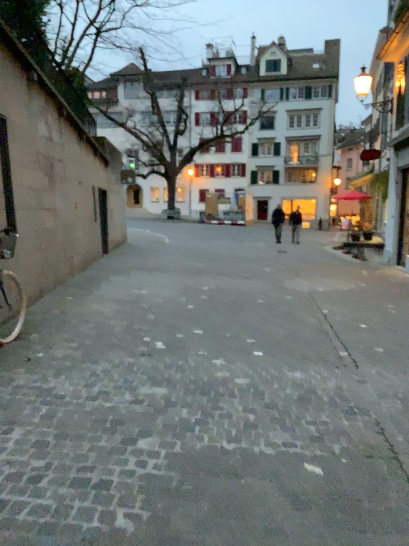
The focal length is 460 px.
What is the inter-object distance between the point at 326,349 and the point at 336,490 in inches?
94.8

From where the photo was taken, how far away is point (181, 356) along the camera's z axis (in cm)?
421

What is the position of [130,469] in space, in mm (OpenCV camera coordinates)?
(-381, 1043, 2352)

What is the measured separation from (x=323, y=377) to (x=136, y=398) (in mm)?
1605

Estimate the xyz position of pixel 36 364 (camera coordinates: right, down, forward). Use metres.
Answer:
(-1.40, 0.82, 3.81)

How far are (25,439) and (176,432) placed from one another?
87cm

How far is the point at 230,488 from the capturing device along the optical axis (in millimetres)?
2238

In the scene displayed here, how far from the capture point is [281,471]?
7.86ft

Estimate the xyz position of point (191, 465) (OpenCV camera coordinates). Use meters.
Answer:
(-0.06, 1.05, 2.42)

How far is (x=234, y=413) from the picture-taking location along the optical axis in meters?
3.07

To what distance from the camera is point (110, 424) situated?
2816 millimetres

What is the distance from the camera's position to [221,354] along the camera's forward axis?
14.2 feet

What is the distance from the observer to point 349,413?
3.14m

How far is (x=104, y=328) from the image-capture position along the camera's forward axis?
16.4 ft

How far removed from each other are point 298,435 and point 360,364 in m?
1.62

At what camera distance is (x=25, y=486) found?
219 centimetres
